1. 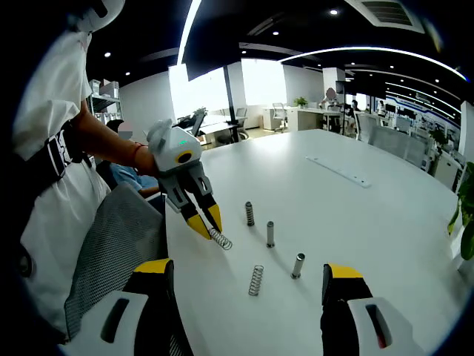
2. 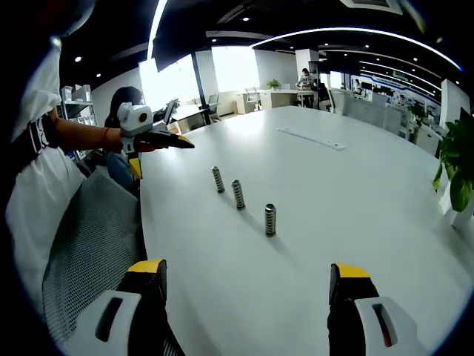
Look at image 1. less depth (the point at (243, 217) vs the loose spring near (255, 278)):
The loose spring near (255, 278).
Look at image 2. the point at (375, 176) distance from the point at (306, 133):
0.342 m.
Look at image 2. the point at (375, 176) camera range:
0.305 m.
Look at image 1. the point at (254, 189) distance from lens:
0.463 m.
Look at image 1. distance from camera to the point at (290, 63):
3.978 m.
